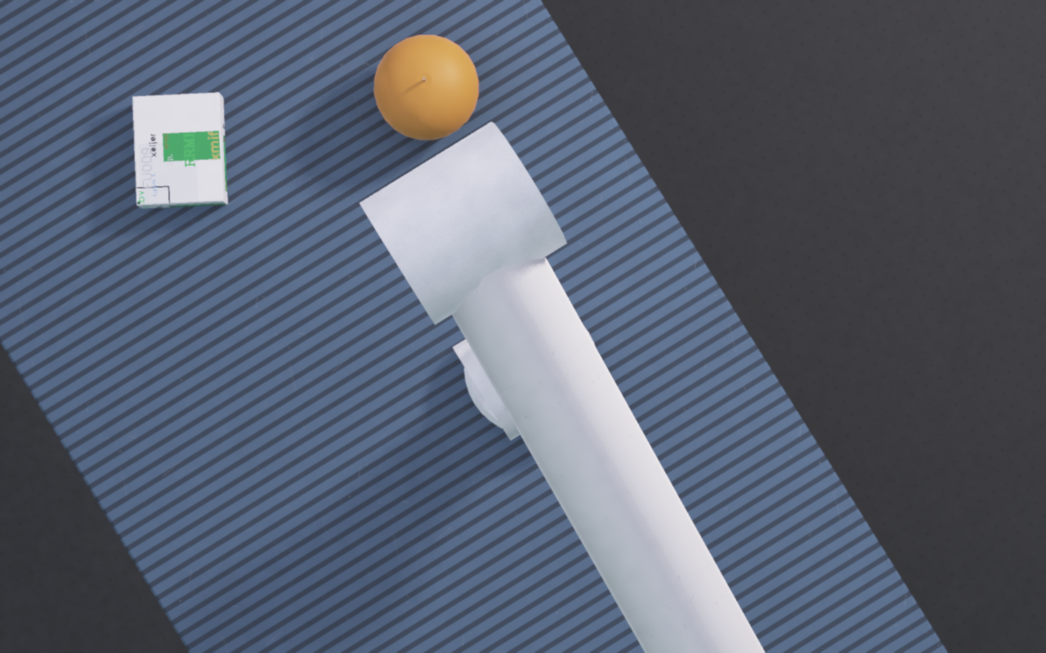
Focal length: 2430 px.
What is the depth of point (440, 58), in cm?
188.6
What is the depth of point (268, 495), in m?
1.94
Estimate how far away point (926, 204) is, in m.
2.61
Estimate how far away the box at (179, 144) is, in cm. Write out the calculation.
Real span ≈ 8.8 cm
Edge pixels: (177, 95), (182, 206)
Span in the image = sqrt((182 - 177)^2 + (206 - 95)^2) = 111 px
Distance = focal length * real span / span in the image = 2430 * 8.8 / 111 = 192.6 cm
